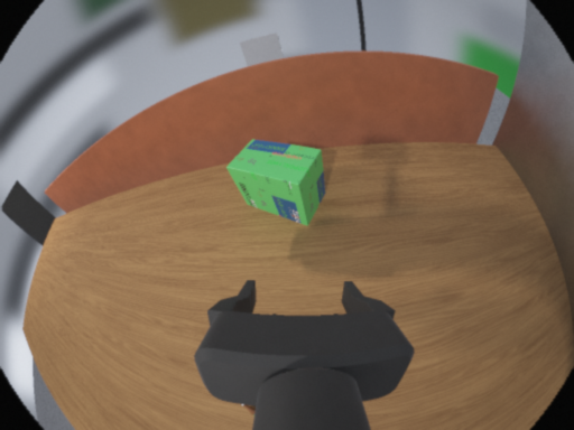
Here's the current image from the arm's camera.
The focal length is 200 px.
- What distance separates the point at [473, 346] from the camera?
- Its depth is about 12.7 centimetres.
- What distance separates the box at [280, 178] from the camera?
- Its depth is about 21.8 centimetres.
- What distance separates the point at [241, 119] from the camera?
- Its depth is about 39.6 centimetres.
- What distance separates the point at [461, 288] from the camera?
- Its depth is about 17.4 centimetres.
